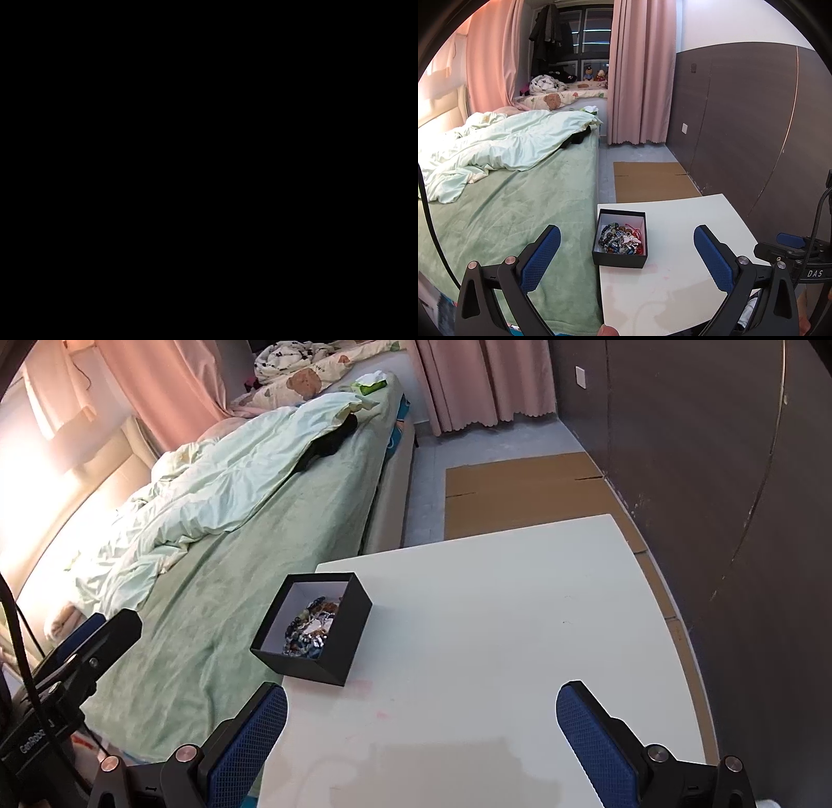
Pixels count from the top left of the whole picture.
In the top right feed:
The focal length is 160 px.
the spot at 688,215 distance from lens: 0.434 metres
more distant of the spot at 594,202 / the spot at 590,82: The spot at 590,82
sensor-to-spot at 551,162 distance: 0.636 metres
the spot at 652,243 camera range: 0.359 metres
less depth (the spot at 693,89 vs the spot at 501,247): The spot at 501,247
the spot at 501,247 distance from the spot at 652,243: 0.390 metres
